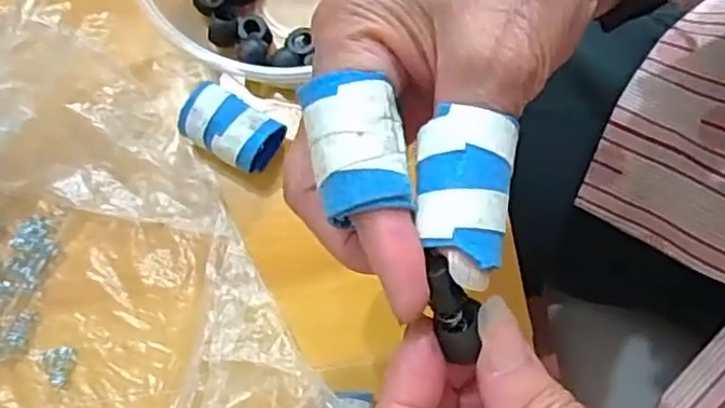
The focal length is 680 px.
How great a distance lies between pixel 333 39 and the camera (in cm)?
18.0

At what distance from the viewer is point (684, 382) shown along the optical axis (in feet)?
1.060

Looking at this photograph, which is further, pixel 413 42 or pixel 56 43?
pixel 56 43

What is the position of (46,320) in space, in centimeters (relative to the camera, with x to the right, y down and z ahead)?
(-14.1, 5.2, 30.3)

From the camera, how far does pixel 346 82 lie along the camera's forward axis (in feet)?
0.570

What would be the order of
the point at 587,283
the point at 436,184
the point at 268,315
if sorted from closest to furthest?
the point at 436,184 → the point at 268,315 → the point at 587,283

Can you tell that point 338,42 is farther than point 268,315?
No

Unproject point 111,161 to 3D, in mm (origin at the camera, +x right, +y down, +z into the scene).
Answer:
(-115, -19, 311)

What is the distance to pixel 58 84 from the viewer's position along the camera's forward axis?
0.985 feet

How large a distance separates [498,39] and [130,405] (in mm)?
222

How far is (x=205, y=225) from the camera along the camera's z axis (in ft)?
0.997

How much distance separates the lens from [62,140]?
1.008 ft

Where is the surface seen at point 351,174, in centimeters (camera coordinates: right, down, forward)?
(-0.3, -0.7, 16.9)

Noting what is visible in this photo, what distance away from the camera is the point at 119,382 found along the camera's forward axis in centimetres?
29.7

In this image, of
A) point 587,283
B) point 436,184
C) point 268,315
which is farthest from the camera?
point 587,283

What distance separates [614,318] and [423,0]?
0.287 metres

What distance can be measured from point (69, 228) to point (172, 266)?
53mm

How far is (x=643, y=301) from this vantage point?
15.41 inches

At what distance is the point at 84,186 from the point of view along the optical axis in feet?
1.013

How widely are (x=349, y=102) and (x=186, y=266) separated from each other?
163 millimetres

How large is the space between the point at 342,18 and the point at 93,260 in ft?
0.624

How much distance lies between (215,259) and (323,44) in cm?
14.4

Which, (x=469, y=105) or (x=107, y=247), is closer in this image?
(x=469, y=105)
